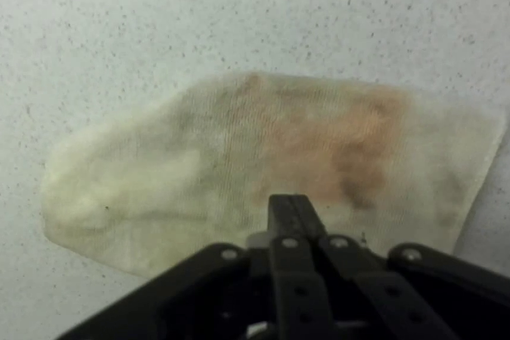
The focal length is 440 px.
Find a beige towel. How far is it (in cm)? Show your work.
Position in the image: (160, 182)
Edges: (42, 187), (495, 150)
Size in pixels = √((495 - 42)² + (187 - 150)²) = 455 px
Physical size ≈ 31.3 cm
Depth = focal length × physical size / size in pixels = 440 × 31.3 / 455 = 30.3 cm
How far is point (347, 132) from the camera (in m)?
0.282
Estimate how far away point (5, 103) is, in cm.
32.1
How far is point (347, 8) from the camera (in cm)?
26.1
